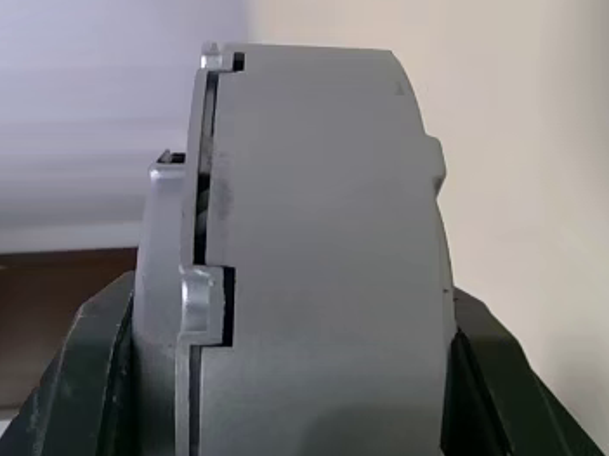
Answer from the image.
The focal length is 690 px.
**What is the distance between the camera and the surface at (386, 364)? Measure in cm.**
6.9 cm

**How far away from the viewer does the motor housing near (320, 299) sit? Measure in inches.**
2.8 in

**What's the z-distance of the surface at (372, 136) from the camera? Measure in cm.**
8.1 cm

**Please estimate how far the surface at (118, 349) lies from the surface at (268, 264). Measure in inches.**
0.8 in

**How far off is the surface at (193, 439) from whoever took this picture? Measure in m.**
0.069 m

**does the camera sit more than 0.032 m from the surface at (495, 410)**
yes

